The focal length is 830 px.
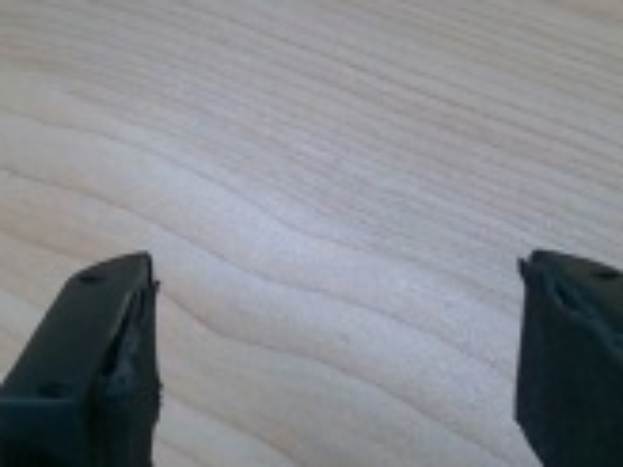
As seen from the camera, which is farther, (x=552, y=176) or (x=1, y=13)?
(x=1, y=13)

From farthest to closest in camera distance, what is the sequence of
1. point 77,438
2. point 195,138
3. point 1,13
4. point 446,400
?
point 1,13 → point 195,138 → point 446,400 → point 77,438

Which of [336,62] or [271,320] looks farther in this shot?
[336,62]

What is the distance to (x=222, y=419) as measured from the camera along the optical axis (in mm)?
153

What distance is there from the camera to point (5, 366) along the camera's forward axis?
0.542ft

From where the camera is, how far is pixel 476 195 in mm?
172

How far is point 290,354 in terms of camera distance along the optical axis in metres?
0.159

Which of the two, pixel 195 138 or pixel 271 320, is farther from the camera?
pixel 195 138

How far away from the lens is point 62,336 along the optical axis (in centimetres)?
8.0

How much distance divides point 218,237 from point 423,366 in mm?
52

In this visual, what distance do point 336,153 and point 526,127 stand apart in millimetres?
41

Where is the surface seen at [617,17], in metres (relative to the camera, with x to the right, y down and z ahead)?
(0.069, -0.049, 0.191)

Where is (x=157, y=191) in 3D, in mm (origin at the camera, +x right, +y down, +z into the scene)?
(-35, -9, 184)

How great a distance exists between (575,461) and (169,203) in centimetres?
11.5

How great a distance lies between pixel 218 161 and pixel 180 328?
0.137ft

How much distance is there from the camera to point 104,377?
0.075 metres

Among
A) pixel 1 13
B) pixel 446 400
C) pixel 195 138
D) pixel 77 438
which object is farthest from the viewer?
pixel 1 13

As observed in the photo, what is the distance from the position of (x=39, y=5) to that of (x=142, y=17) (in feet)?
0.105

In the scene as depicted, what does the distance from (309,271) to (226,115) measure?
0.047 metres

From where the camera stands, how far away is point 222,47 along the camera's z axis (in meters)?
0.205

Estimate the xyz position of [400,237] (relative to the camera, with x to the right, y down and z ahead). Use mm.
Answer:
(18, 1, 169)

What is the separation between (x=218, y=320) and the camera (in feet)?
0.540

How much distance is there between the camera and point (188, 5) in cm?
21.5
